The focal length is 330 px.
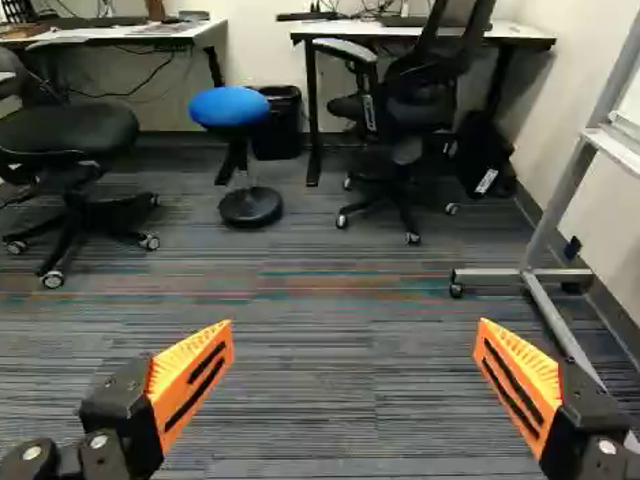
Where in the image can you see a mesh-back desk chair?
(63,131)

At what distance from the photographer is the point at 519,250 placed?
1.475 m

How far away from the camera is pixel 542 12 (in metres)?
1.606

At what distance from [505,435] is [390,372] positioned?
367 mm

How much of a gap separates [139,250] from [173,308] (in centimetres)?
45.3

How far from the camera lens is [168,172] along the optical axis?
2.230 m

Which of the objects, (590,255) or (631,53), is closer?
(631,53)

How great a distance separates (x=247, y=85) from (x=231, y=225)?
42.52 inches

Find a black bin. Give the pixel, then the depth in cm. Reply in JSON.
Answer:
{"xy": [281, 126], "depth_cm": 219.8}

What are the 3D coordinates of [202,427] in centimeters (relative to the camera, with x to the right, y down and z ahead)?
(-33.9, 54.6, 95.2)

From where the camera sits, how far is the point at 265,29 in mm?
2029

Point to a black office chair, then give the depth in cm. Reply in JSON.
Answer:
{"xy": [416, 85], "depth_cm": 120.5}

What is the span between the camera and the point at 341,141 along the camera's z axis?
2.421 meters

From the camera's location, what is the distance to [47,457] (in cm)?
10.8

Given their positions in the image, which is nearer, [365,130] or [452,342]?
[452,342]

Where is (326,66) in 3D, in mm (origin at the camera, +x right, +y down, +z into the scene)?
(49, -1092, 2114)

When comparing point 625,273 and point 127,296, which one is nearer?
point 625,273

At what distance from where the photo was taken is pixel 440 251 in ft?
4.905

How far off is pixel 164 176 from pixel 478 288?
1954 millimetres

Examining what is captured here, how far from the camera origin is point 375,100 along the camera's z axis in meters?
1.246

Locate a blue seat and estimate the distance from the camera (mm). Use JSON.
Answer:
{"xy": [229, 107], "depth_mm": 1338}
